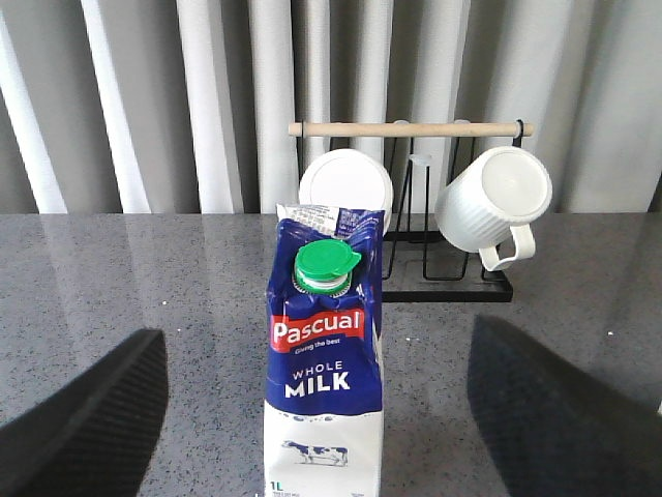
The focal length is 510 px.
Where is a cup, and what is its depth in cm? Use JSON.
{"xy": [490, 204], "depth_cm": 44.7}
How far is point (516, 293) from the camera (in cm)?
56.5
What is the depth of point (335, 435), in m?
0.29
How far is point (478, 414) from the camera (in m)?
0.10
